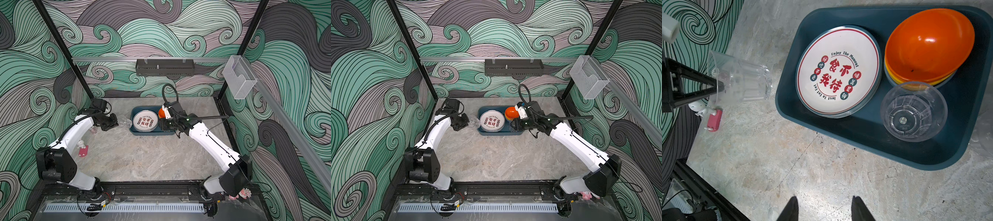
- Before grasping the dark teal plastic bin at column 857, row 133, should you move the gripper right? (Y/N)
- Y
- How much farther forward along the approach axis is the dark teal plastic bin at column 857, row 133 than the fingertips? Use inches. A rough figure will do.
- about 8 in
